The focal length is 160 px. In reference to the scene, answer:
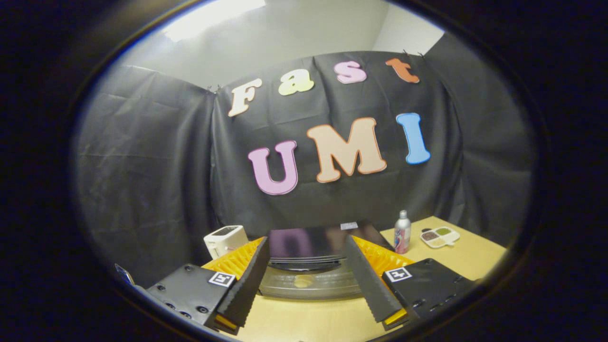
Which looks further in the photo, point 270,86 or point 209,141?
point 209,141

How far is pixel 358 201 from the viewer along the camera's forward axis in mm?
717

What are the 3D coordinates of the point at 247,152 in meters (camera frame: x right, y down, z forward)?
(-0.355, -0.165, 0.855)

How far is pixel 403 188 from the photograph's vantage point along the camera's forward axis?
66.8cm

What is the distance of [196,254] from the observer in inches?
23.59

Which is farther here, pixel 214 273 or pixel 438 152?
pixel 438 152

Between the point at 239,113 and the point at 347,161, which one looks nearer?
the point at 347,161

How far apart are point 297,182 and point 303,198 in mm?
101

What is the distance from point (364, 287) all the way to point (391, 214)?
2.409 ft

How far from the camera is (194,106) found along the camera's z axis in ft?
2.644

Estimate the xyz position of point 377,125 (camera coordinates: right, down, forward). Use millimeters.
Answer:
(349, -294, 679)

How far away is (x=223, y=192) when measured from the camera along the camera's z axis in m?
0.879

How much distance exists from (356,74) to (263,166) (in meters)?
0.836

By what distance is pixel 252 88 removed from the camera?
875mm

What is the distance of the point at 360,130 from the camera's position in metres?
0.695

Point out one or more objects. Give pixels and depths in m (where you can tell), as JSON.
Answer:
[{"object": "white divided dish", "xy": [440, 236]}, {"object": "silver bottle", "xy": [402, 232], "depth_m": 0.421}, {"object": "glass door", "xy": [327, 286]}, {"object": "small white appliance", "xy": [225, 240], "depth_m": 0.484}, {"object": "wooden table", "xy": [308, 318]}, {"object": "black toaster oven", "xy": [313, 243], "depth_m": 0.341}]

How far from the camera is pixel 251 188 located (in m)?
0.850

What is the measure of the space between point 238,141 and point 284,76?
588 mm
